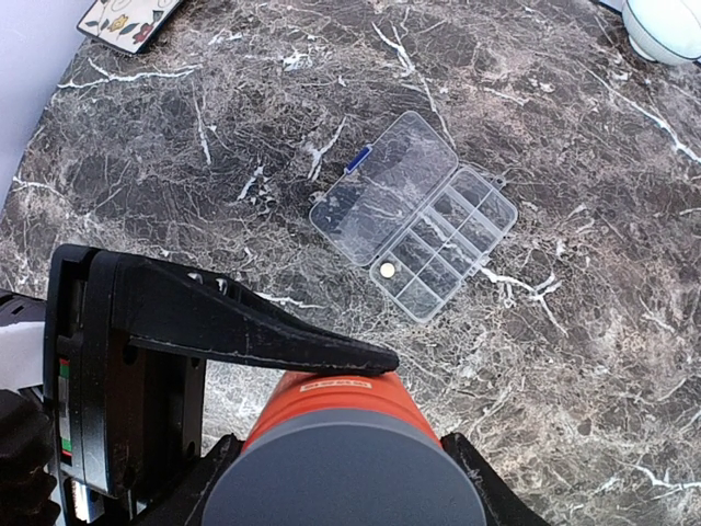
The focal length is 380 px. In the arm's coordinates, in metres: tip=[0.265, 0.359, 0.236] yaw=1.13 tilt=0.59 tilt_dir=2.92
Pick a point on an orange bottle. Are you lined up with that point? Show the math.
Orange bottle: pixel (334, 397)
Going straight down, the gripper lands at: (341, 454)
Error right in the picture ≈ 0.000 m
Error up in the picture ≈ 0.020 m
Picture right, in the arm's axes = (cos(yaw), sin(yaw)) = (cos(1.13), sin(1.13)) = (0.427, 0.904)
Picture up, in the arm's axes = (-sin(yaw), cos(yaw)) = (-0.904, 0.427)
Move = error right × picture right + error up × picture up = 0.000 × (0.427, 0.904) + 0.020 × (-0.904, 0.427) = (-0.018, 0.009) m
Target = tip + move = (0.265, 0.359) + (-0.018, 0.009) = (0.247, 0.368) m
Length of the move = √((-0.018)² + 0.009²) = 0.02012 m
Lined up (within 0.02 m)? 0.02012 ≥ 0.02, so no
